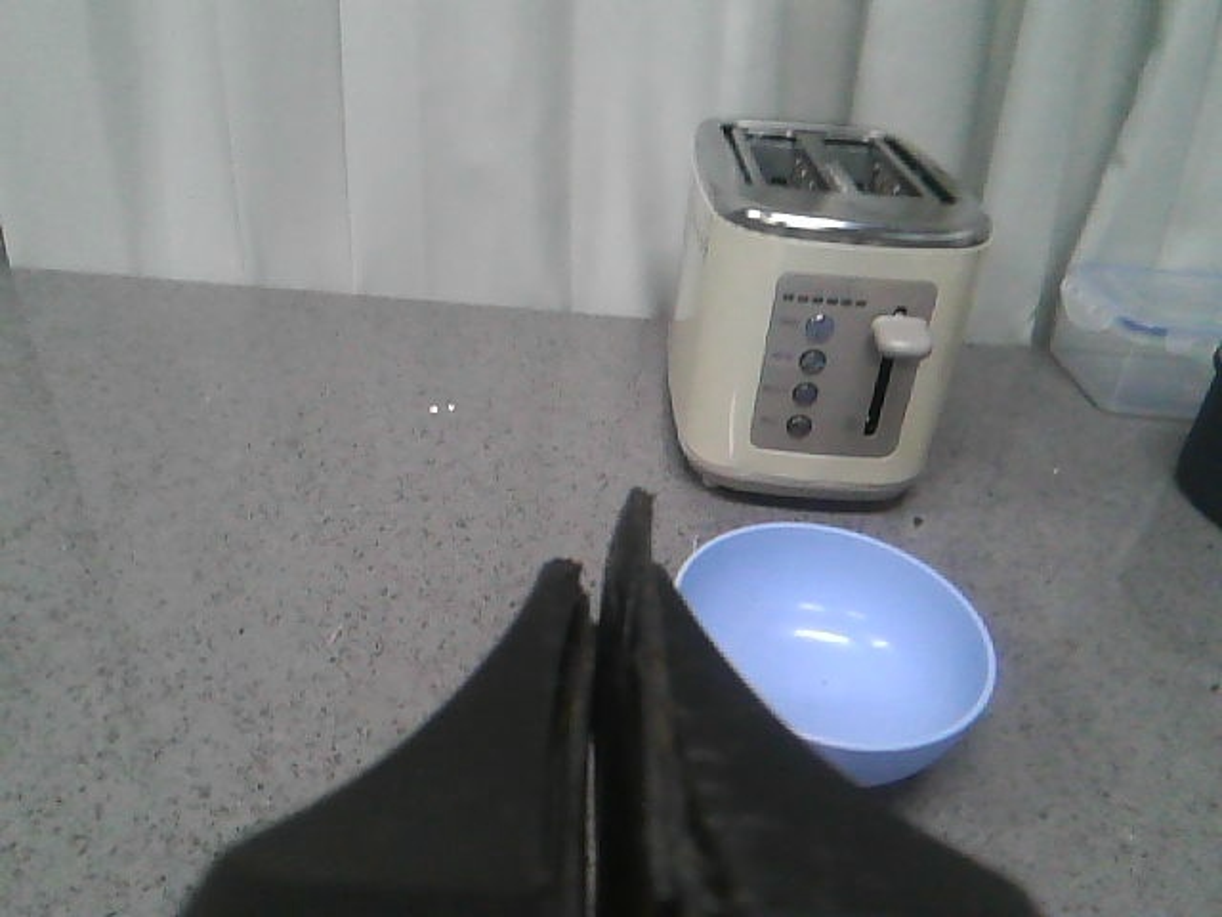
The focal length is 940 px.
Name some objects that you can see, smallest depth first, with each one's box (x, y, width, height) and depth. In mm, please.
light blue bowl: [676, 523, 321, 262], 441 mm
cream toaster: [668, 120, 323, 381], 487 mm
clear plastic container: [1052, 264, 170, 154], 660 mm

